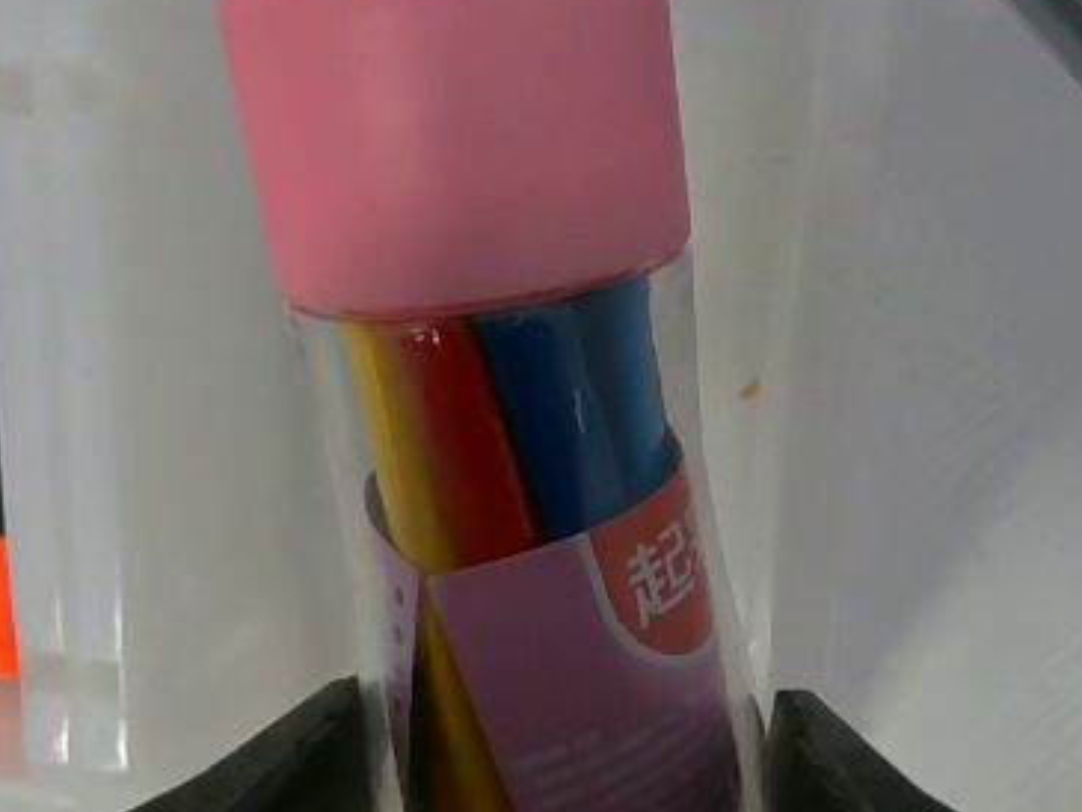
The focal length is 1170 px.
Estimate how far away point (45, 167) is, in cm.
16.8
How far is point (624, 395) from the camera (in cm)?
11.7
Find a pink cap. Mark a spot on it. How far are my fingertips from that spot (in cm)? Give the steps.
Where the fingertips would meet: pixel (570, 716), depth ~ 14.9 cm
Pink cap: pixel (460, 117), depth ~ 10.1 cm
Ahead = object depth - fingertip depth = 10.1 - 14.9 = -4.8 cm
Right of the fingertips ~ -0.8 cm
Down from the fingertips ~ -5.8 cm
Straight-line distance = sqrt(ahead**2 + right**2 + down**2) = sqrt((-4.8)**2 + (-0.8)**2 + (-5.8)**2) = 7.6 cm
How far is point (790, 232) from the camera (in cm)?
23.2
